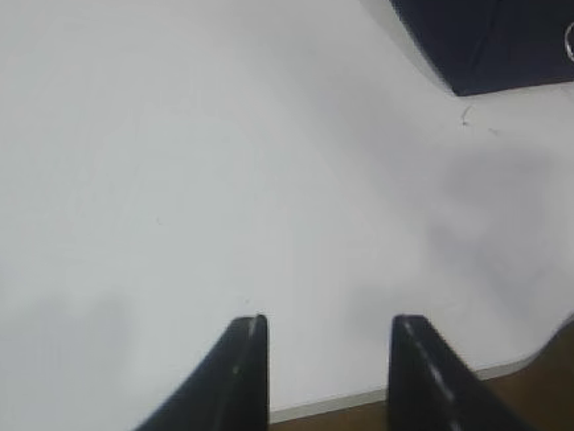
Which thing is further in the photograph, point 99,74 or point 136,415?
point 99,74

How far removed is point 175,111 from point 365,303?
20.9cm

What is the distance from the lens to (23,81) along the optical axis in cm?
50.9

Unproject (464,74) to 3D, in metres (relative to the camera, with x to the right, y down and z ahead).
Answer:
(0.131, -0.104, 0.470)

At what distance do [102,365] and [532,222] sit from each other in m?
0.281

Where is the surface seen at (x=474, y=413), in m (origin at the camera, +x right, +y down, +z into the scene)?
(0.024, 0.025, 0.084)

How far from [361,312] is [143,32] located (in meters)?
0.311

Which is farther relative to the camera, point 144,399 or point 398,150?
point 398,150

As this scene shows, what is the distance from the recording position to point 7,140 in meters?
0.471

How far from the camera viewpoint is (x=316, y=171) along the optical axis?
1.488ft

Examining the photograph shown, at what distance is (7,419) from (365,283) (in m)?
0.209

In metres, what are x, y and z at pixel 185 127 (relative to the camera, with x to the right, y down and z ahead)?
(-0.074, -0.065, 0.479)

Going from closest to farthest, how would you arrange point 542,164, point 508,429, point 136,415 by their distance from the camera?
point 508,429, point 136,415, point 542,164

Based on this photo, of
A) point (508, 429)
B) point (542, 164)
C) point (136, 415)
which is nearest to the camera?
point (508, 429)

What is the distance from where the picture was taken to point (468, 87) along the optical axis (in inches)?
18.85

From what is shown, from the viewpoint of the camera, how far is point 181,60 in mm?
524

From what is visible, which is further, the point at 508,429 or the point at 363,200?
the point at 363,200

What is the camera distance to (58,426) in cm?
35.0

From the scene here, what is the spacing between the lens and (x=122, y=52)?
1.737 feet

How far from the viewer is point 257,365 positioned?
10.3 centimetres

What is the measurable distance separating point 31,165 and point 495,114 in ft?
1.108

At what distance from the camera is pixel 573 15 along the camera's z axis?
0.439m
